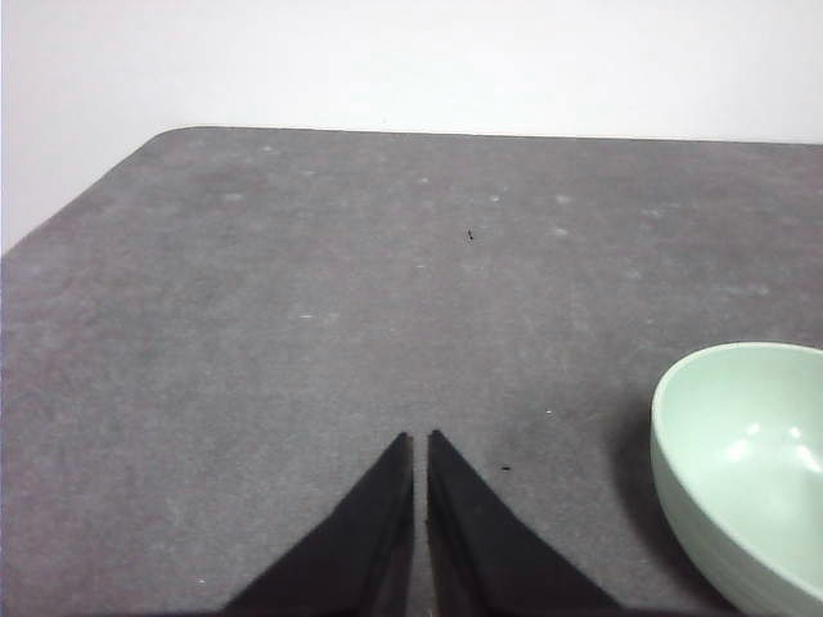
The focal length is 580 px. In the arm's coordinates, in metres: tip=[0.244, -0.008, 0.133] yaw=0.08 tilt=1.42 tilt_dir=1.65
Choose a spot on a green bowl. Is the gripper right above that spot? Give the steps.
Green bowl: at (751, 469)
Where the gripper would land: below the image
Offset right in the image ≈ 0.157 m
Offset up in the image ≈ 0.112 m
Image right, in the arm's axes = (cos(yaw), sin(yaw)) = (cos(0.08), sin(0.08)) = (0.997, 0.080)
Image up, in the arm's axes = (-sin(yaw), cos(yaw)) = (-0.080, 0.997)
Move = offset right × image right + offset up × image up = 0.157 × (0.997, 0.080) + 0.112 × (-0.080, 0.997) = (0.148, 0.124) m
New position = tip + move = (0.244, -0.008) + (0.148, 0.124) = (0.392, 0.116) m
Length of the move = √(0.148² + 0.124²) = 0.193 m
Lined up (within 0.02 m)? 0.193 ≥ 0.02, so no
